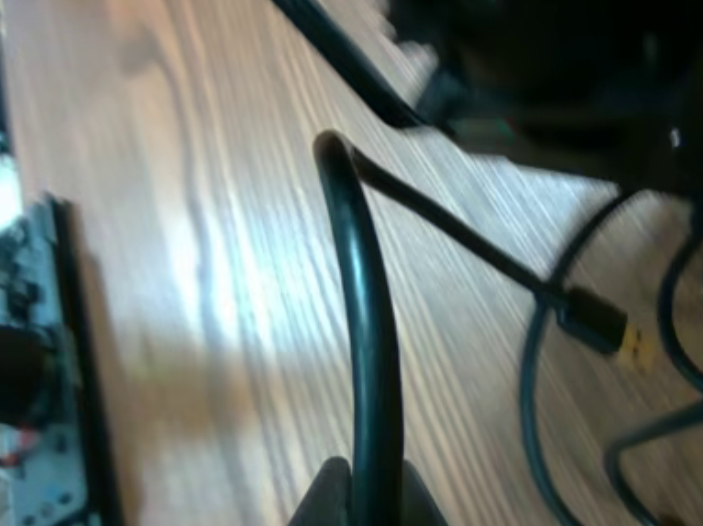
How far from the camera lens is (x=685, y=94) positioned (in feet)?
0.432

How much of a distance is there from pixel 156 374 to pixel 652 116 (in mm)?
332

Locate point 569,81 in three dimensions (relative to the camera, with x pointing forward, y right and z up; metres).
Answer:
(0.145, 0.054, 0.045)

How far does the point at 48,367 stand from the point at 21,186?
21.5 cm

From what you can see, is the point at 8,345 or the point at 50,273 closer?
the point at 8,345

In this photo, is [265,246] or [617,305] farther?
[265,246]

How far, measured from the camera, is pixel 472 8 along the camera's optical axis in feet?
0.435

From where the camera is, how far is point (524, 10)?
132mm

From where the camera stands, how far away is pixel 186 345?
377 mm

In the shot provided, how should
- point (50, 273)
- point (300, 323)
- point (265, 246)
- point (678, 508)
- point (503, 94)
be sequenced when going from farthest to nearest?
point (50, 273) → point (265, 246) → point (300, 323) → point (678, 508) → point (503, 94)

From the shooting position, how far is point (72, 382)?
1.266ft

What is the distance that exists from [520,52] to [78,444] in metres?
0.346

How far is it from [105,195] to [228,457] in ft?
0.776

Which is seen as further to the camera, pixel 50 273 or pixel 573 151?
pixel 50 273

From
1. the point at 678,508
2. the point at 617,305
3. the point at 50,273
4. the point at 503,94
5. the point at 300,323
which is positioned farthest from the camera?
the point at 50,273

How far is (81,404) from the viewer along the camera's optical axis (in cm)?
38.3

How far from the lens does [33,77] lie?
0.570 metres

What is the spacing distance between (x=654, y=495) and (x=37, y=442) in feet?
1.157

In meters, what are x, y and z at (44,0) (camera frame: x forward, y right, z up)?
(0.599, -0.303, 0.260)

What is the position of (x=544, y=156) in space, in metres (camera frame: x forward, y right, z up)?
(0.178, 0.058, 0.032)

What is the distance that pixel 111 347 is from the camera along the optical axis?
413 mm

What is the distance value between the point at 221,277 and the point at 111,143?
18.0cm

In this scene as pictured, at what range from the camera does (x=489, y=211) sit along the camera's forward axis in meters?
0.298
